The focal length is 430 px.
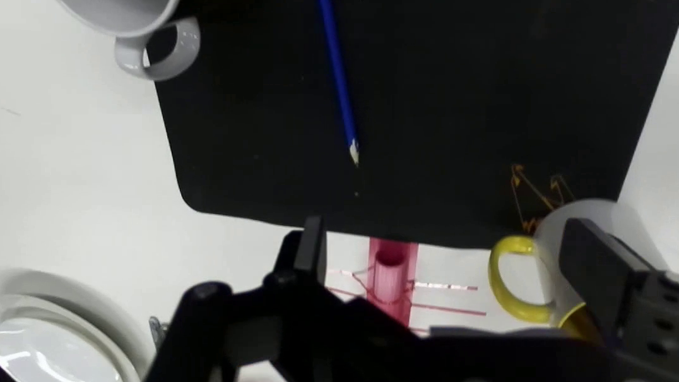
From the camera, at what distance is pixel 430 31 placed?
0.938ft

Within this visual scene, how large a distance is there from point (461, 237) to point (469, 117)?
109 mm

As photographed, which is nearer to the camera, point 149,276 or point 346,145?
point 346,145

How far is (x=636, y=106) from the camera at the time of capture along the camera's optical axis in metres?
0.28

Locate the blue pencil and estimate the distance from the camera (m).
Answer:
[337, 60], 0.304 m

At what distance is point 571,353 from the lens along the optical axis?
80mm

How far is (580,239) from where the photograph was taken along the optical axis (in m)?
0.14

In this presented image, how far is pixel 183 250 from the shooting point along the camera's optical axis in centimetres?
45.9

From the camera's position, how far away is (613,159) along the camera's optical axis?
30.1cm

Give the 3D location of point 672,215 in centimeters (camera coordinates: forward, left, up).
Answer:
(31.2, -24.8, -1.8)

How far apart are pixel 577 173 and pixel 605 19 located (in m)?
0.11

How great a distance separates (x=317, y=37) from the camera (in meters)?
0.31

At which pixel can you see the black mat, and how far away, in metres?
[466,91], 0.301 metres

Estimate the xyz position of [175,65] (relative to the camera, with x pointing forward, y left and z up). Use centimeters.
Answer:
(29.5, 11.0, 8.5)

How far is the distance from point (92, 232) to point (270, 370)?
0.26 m

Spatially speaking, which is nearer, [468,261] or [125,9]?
[125,9]

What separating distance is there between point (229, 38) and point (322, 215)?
165mm

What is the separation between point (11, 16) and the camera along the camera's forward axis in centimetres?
36.5

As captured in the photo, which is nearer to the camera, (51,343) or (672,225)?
(672,225)
